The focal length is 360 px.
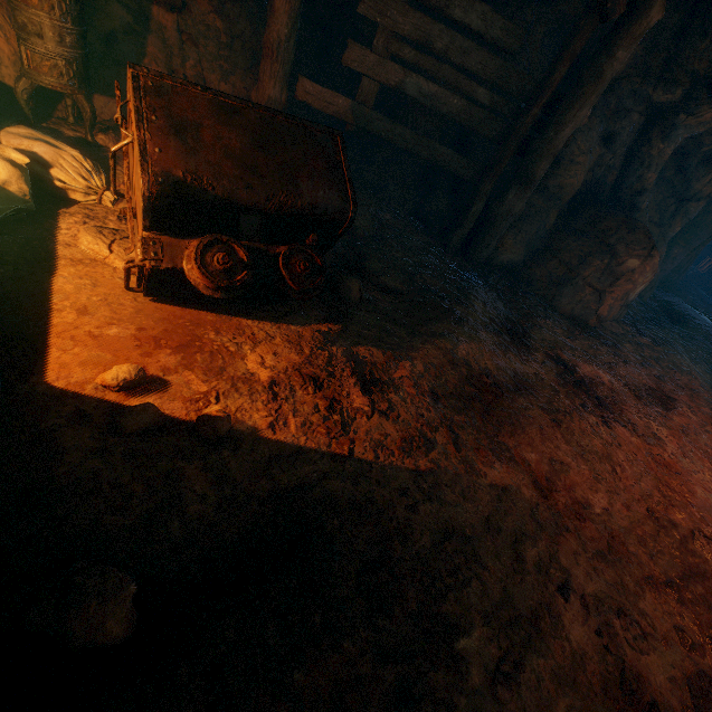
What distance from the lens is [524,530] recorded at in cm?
238

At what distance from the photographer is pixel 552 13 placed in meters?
5.04

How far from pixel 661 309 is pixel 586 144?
4.90 meters

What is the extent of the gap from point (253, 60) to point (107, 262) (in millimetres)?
3979

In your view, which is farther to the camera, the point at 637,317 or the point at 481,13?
the point at 637,317

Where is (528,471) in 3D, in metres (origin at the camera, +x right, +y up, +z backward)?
(1.35, -0.90, -2.80)

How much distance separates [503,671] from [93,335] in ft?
9.54

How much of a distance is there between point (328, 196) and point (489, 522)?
8.38 ft

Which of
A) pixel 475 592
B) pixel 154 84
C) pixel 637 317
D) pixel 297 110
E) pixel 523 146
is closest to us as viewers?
pixel 475 592

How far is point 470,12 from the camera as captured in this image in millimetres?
3886

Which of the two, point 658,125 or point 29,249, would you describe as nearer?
point 29,249

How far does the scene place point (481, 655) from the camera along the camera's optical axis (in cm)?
174

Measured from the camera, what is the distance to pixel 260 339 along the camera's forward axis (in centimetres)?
273

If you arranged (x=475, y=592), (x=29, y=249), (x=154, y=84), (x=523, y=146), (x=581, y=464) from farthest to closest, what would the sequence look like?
(x=523, y=146) > (x=581, y=464) > (x=29, y=249) > (x=154, y=84) > (x=475, y=592)

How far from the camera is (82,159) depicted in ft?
9.65

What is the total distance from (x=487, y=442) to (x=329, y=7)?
629cm

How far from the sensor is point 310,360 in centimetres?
276

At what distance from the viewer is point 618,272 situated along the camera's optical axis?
5.65m

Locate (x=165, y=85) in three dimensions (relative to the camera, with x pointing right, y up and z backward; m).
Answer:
(-1.17, 1.67, -2.20)

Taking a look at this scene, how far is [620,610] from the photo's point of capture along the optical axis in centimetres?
224

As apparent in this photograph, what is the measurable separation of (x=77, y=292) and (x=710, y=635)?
4828 millimetres

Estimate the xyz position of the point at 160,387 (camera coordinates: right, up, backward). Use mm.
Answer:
(-1174, -189, -2147)

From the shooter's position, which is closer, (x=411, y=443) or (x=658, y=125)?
(x=411, y=443)
